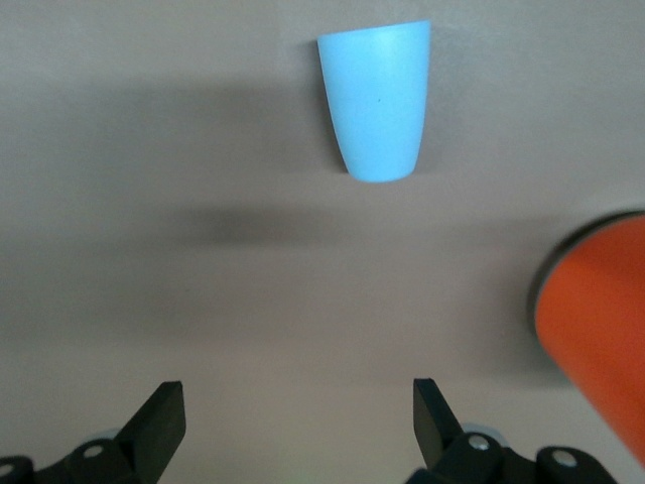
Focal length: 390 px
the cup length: 0.102 m
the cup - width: 0.066 m
